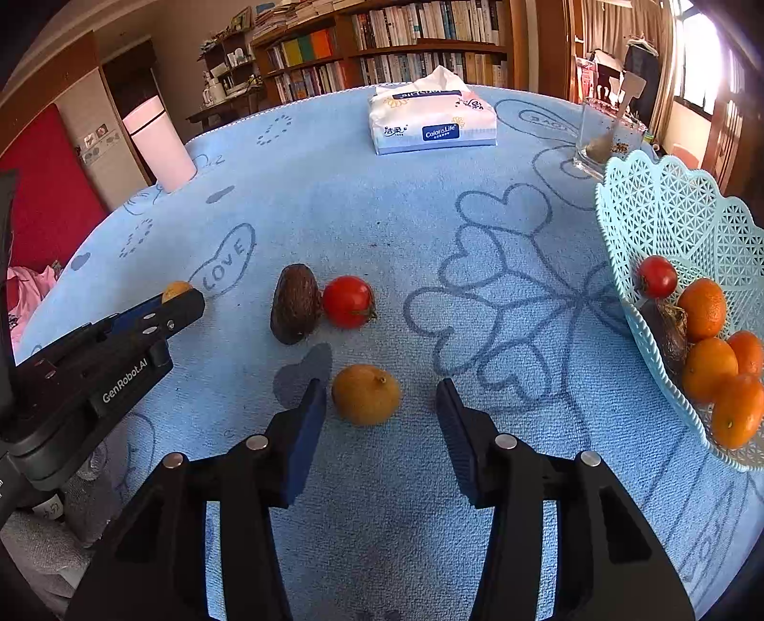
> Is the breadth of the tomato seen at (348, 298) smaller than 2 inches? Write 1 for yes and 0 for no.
1
